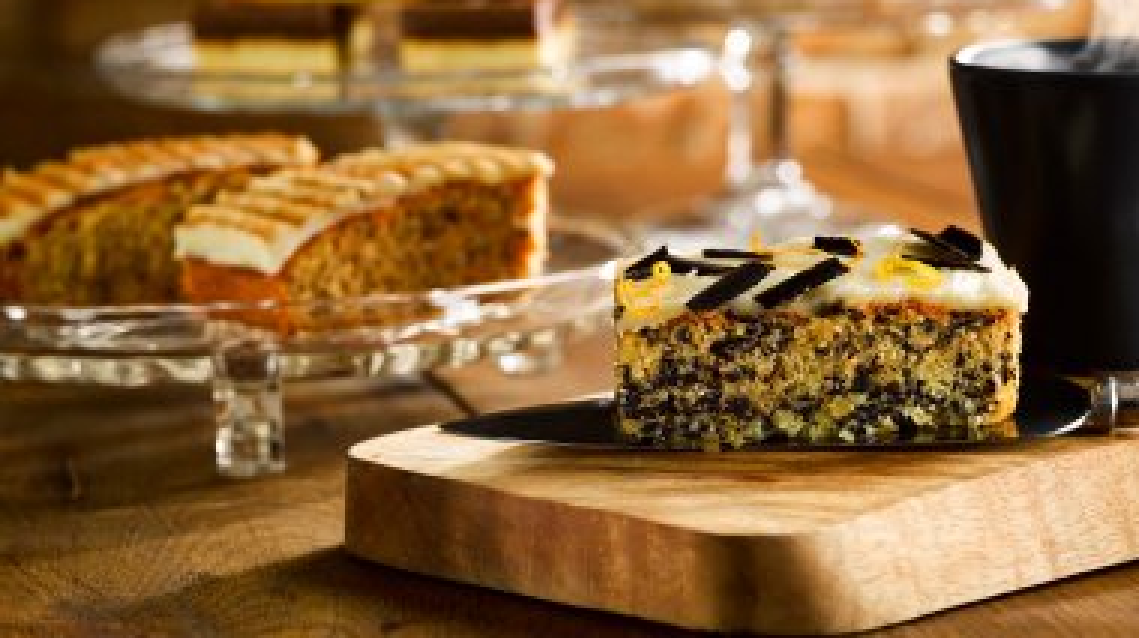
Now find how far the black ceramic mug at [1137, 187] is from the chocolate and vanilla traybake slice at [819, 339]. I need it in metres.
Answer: Close to 0.111 metres.
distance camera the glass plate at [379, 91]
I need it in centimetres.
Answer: Approximately 129.1 centimetres.
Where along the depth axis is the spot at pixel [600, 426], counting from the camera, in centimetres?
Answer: Somewhere near 95.1 centimetres.
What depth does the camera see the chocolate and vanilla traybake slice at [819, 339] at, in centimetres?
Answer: Estimated at 94.1 centimetres.
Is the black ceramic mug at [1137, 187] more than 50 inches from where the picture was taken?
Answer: no
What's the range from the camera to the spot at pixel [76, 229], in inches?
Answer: Looks like 44.4 inches.
